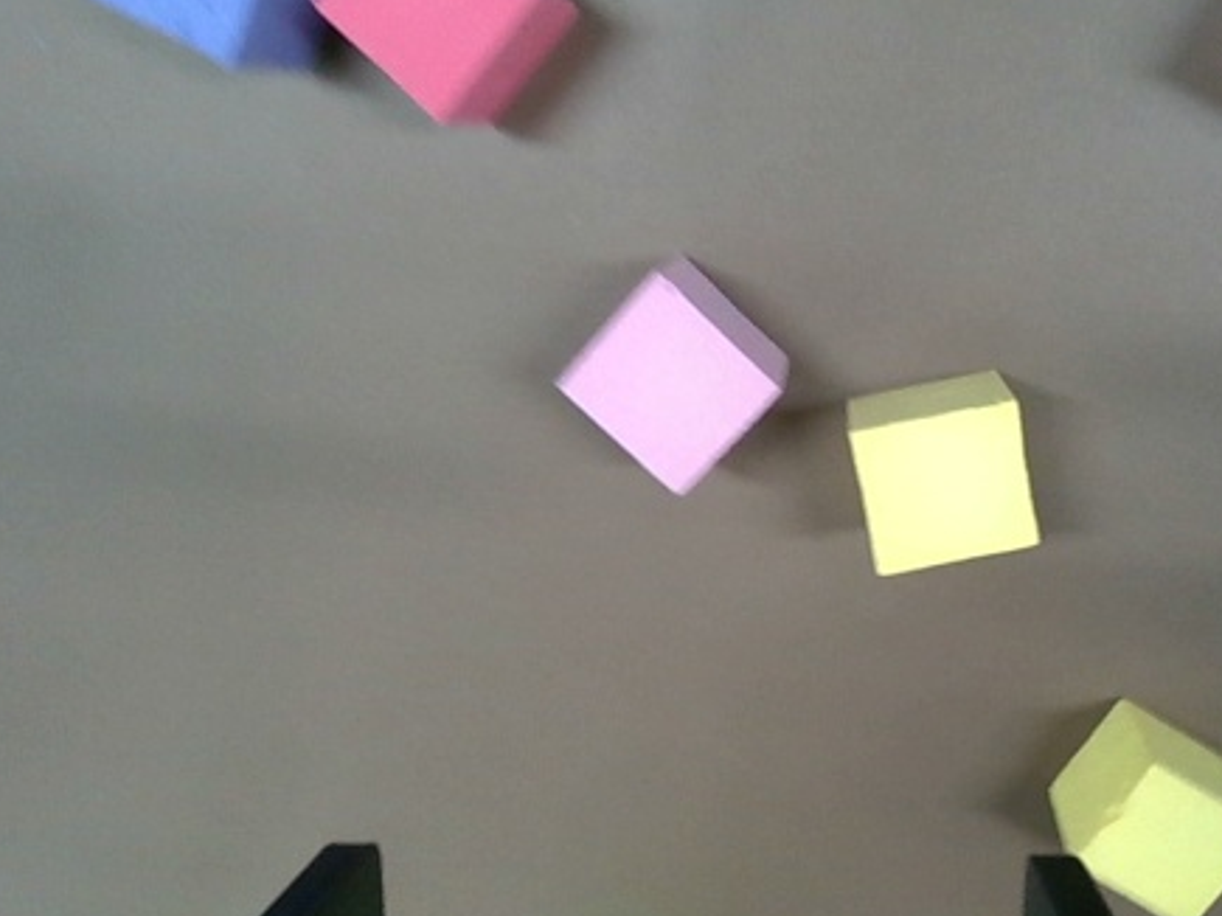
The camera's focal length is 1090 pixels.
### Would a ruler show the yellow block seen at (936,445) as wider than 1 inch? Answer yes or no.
Yes.

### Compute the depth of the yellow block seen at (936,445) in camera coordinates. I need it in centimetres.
Around 41 centimetres.

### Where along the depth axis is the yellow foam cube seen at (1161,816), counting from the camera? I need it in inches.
Around 18 inches.

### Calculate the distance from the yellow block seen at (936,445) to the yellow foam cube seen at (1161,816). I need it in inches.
Around 7 inches.

